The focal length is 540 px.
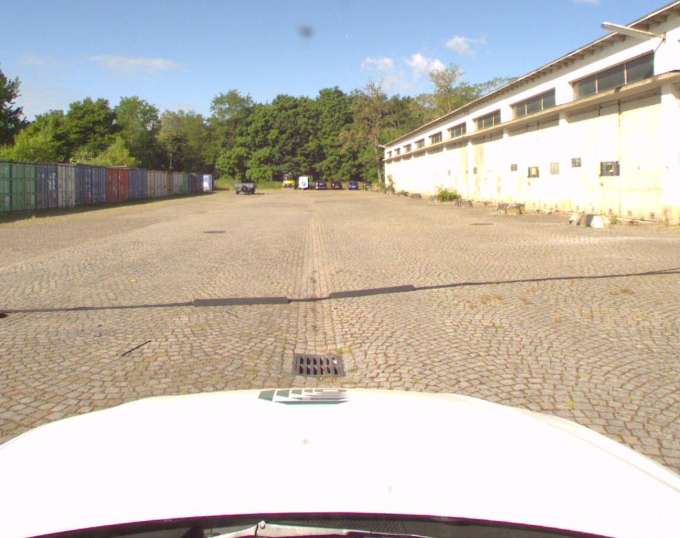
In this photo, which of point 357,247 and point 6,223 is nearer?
point 357,247

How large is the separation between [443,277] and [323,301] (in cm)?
214

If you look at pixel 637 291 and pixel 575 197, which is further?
pixel 575 197

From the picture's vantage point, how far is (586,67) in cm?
1849

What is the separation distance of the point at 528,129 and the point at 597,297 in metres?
19.1

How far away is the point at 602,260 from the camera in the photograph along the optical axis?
9462 millimetres

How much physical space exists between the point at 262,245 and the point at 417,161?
3786cm

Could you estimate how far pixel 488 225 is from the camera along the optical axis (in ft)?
52.9

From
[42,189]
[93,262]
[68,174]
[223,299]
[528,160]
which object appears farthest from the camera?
[68,174]

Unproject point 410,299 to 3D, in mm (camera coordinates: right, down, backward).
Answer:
(866, 340, -7100)

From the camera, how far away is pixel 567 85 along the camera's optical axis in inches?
785

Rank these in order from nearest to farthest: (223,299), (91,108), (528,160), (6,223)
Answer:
1. (223,299)
2. (6,223)
3. (528,160)
4. (91,108)

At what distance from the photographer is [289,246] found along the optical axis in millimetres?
12754

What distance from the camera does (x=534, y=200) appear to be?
2418 cm

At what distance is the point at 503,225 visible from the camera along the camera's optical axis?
15597 mm

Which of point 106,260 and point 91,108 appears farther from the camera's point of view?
point 91,108

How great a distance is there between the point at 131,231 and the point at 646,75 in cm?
1651

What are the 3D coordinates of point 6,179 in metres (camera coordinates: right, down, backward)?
(-15.42, -4.04, -23.33)

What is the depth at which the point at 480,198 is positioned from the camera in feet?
103

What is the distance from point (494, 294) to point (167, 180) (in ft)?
166

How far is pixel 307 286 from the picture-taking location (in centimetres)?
821

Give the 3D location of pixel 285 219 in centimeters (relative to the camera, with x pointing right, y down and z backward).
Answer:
(-228, -205, -2192)

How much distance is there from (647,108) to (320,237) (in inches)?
398
